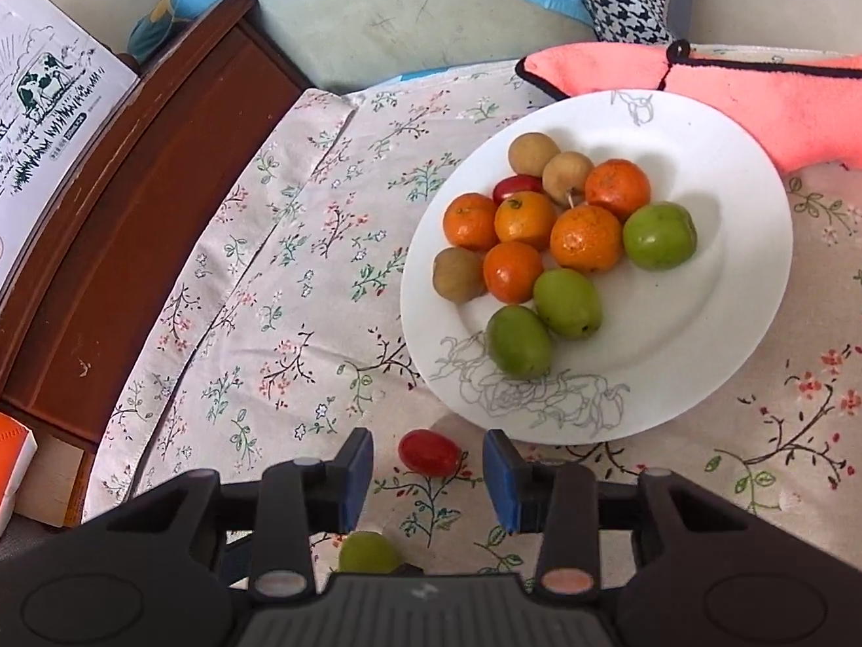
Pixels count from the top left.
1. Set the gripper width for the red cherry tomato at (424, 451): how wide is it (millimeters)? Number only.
20
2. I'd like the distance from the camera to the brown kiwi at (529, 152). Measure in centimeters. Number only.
24.6
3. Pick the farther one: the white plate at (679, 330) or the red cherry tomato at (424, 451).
red cherry tomato
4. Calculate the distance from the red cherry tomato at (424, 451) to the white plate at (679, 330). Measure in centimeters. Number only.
12.0
